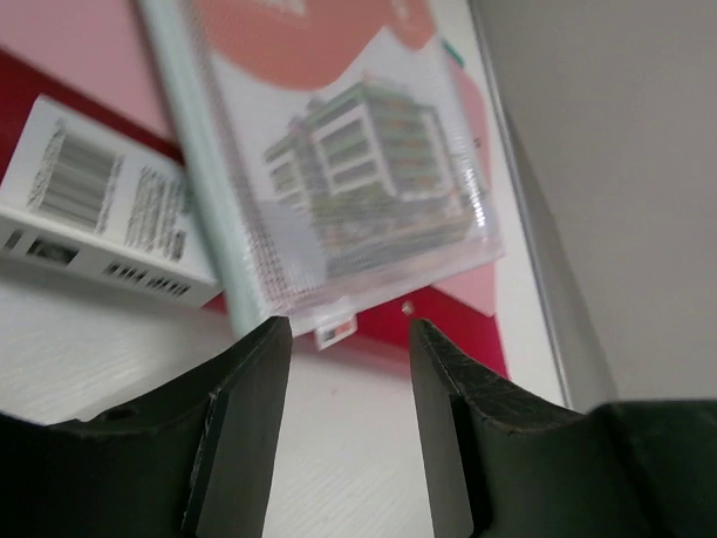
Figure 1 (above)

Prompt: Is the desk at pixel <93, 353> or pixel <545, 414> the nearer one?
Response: pixel <545, 414>

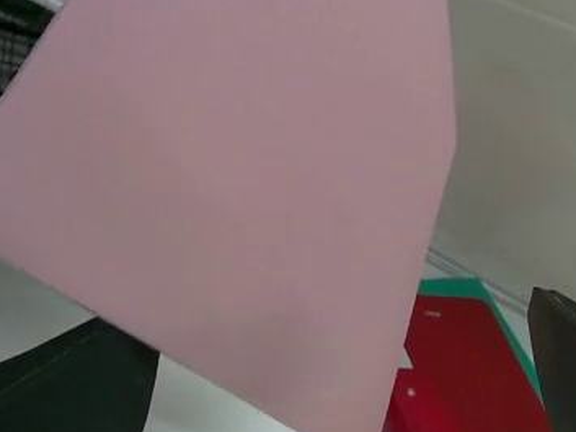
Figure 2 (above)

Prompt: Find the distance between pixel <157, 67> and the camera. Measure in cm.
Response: 12.9

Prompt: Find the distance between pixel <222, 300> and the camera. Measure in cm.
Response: 16.3

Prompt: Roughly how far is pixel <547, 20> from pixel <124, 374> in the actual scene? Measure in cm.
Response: 58.5

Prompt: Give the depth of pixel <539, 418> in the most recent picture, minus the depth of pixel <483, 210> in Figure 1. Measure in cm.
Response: 30.8

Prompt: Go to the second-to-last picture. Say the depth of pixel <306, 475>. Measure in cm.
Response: 22.8

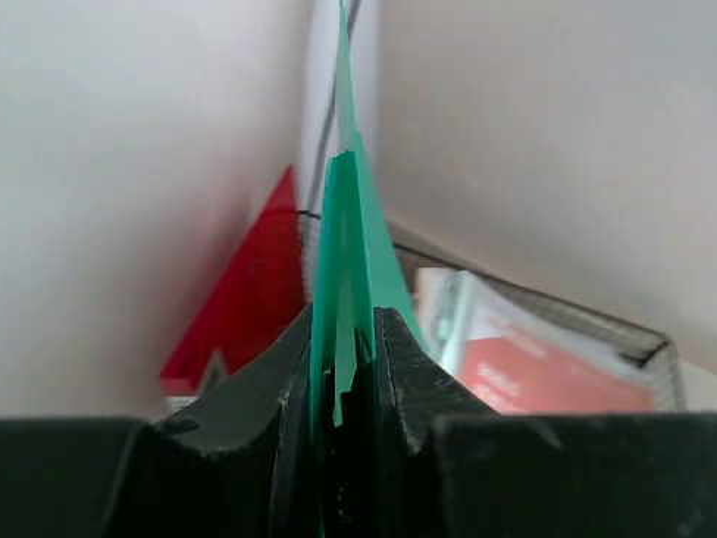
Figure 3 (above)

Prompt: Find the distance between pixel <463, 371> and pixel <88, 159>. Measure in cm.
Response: 32.2

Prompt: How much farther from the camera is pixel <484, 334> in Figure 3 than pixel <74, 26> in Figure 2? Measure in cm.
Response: 40.6

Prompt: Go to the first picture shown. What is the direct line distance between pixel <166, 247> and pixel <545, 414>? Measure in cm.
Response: 12.8

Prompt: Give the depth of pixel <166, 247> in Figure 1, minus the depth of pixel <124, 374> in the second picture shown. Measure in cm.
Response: 2.4

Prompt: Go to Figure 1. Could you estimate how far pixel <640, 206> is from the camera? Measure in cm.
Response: 46.1

